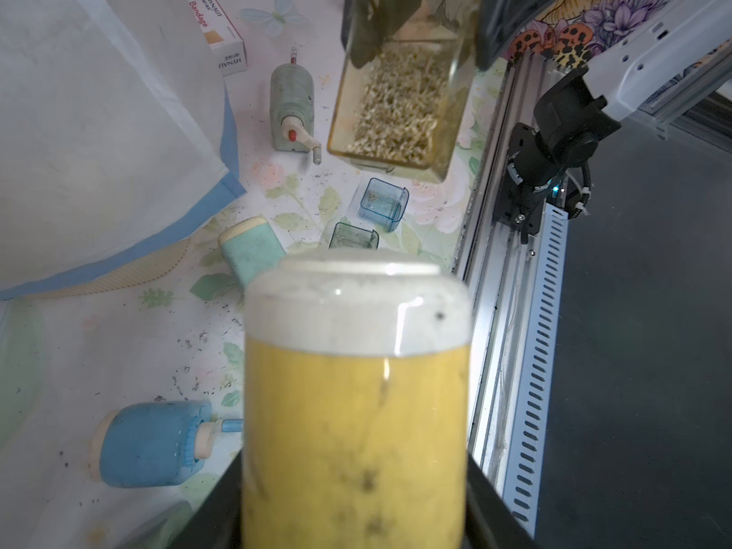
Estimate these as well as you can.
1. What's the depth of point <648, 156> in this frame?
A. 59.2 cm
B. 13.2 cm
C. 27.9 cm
A. 59.2 cm
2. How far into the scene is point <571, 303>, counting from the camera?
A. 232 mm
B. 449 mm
B. 449 mm
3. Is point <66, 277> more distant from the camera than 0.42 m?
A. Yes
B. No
B. No
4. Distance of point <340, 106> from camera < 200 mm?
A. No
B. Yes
B. Yes
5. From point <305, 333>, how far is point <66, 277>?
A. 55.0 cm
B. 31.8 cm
B. 31.8 cm
